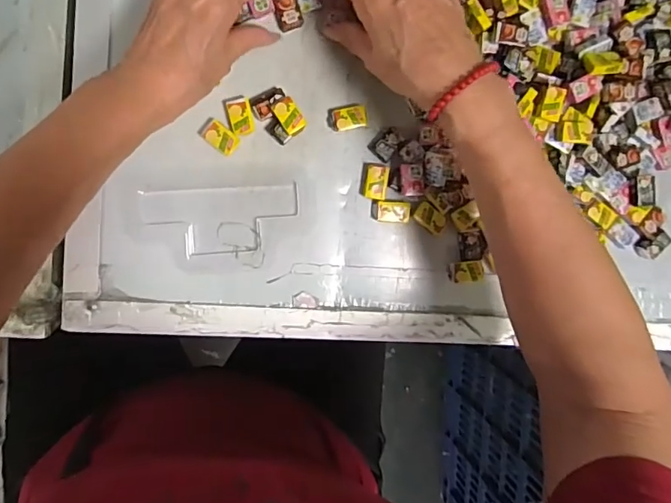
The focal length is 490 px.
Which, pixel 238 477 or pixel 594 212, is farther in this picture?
pixel 594 212

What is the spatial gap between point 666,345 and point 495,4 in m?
0.343

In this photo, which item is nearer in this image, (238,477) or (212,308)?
(238,477)

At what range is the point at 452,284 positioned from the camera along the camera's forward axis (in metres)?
0.413

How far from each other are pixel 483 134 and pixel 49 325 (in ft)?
1.091

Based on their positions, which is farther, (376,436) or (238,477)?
(376,436)

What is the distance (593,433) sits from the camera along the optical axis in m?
0.295

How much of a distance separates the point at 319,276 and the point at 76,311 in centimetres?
18.6

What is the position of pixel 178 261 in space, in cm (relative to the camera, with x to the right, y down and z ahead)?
(-12.1, 0.6, 36.8)

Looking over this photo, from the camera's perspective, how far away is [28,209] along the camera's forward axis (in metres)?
0.247

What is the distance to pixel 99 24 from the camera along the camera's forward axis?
0.326 m

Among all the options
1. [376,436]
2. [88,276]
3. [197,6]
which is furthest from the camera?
[376,436]

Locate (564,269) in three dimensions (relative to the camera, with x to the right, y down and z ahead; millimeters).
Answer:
(130, 8, 291)

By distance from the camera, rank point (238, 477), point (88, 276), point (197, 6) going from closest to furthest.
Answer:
1. point (197, 6)
2. point (238, 477)
3. point (88, 276)

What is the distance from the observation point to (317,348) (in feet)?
1.714

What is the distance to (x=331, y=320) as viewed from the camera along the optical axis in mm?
398

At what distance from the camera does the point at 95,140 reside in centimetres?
26.5

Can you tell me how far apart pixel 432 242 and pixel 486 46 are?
16.0 cm

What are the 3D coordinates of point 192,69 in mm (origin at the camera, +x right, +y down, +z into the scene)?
(-89, -113, 282)

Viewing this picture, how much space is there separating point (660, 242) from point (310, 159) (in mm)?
311

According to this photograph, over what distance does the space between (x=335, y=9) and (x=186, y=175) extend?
0.551 ft

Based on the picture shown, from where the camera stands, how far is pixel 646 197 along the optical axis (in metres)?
0.420

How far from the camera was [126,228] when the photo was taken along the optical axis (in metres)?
0.353
